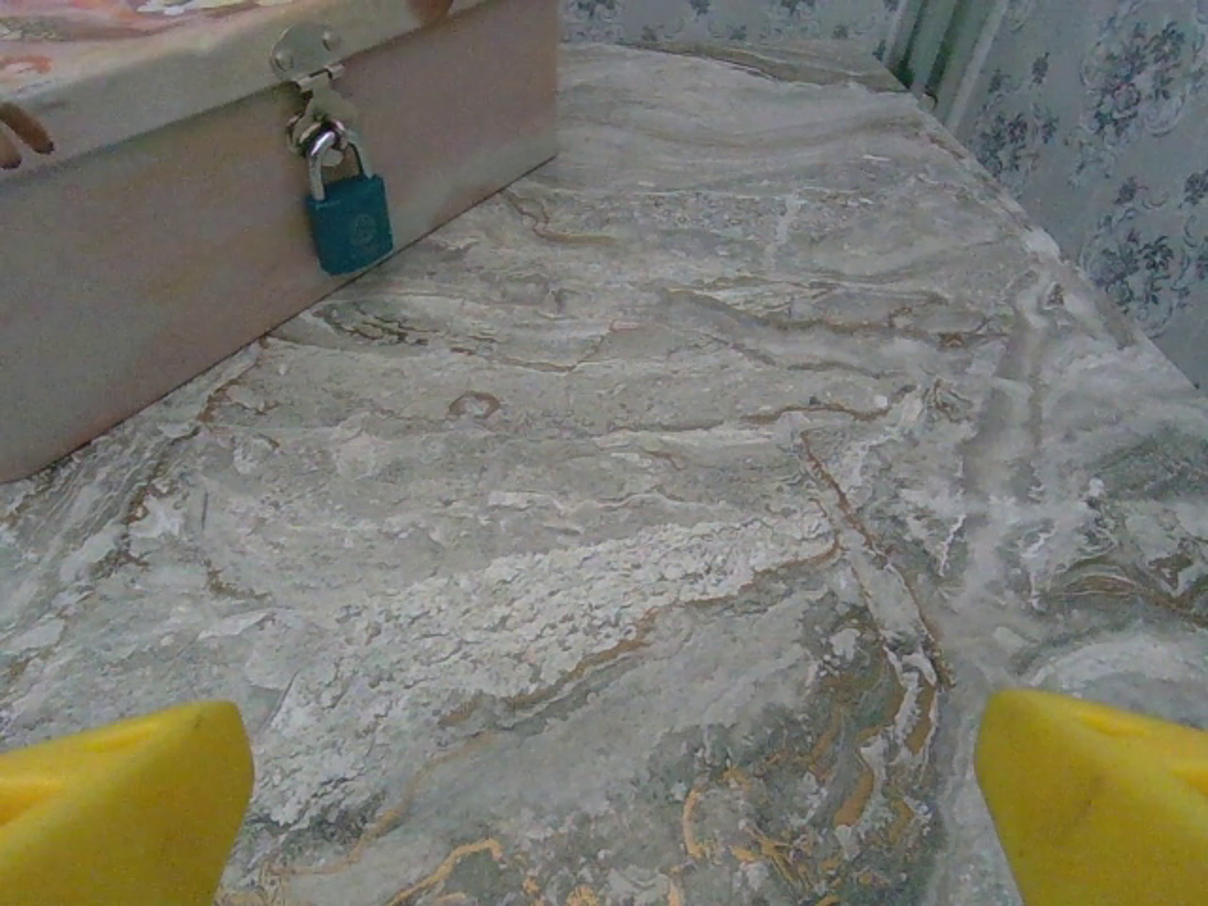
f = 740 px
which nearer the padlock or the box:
the box
